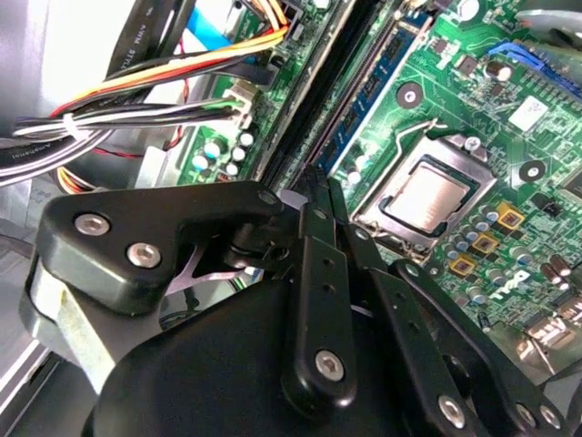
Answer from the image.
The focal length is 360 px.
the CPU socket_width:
2in
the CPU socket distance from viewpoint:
7in
